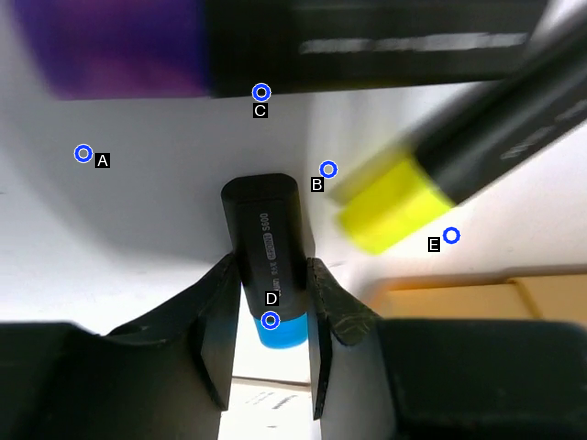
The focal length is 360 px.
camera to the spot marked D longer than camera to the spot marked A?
Yes.
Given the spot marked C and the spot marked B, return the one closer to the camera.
The spot marked C.
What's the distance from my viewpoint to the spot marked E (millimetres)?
It's 153mm away.
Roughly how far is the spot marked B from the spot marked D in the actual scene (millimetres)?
70mm or so.
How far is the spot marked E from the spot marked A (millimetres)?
I get 140mm.
